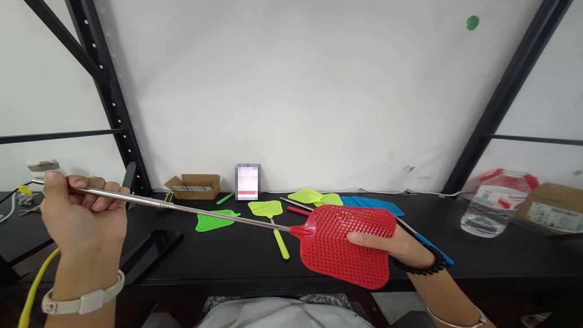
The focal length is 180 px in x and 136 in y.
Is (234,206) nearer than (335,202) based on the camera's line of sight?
Yes

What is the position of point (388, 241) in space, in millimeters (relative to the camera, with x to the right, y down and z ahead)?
(96, 103, 187)

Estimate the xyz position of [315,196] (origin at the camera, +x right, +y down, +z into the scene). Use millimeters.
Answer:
(82, 149, 628)

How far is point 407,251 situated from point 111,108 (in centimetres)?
77.3

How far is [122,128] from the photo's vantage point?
0.500 m

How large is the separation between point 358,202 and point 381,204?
0.074m

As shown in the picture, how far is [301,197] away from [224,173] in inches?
11.76

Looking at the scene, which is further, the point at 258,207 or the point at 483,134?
the point at 483,134

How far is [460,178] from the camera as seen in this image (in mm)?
746

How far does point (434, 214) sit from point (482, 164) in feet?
0.956

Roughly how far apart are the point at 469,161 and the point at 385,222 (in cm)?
74.3

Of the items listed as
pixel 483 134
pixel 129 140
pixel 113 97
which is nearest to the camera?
pixel 113 97

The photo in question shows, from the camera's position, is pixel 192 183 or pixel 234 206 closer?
pixel 234 206

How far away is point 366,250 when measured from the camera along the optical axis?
196 millimetres

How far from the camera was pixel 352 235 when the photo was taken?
0.625 feet

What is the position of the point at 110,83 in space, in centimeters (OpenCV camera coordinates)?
(-48.4, -28.4, 45.0)

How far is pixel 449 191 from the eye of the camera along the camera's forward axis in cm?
76.9

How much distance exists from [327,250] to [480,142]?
31.62 inches

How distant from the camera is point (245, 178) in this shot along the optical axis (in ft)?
2.071

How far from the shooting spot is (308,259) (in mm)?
181

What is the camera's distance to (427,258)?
21.4 cm

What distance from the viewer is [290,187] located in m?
0.689

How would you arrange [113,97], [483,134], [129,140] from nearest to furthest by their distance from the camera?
[113,97], [129,140], [483,134]
